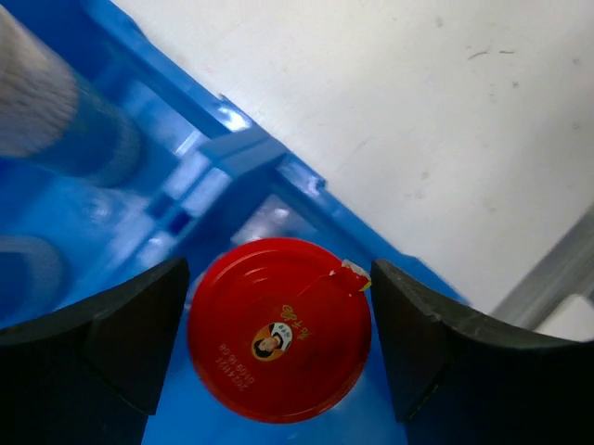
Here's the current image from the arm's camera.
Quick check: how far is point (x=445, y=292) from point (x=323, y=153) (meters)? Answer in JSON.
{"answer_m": 0.129}
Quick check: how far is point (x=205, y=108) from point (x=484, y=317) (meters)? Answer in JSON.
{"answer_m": 0.186}
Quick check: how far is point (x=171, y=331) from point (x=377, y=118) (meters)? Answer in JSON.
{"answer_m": 0.214}
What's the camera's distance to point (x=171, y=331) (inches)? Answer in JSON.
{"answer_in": 5.2}
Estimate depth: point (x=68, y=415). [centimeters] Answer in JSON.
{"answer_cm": 7.4}
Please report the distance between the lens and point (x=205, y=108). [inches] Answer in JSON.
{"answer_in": 8.5}
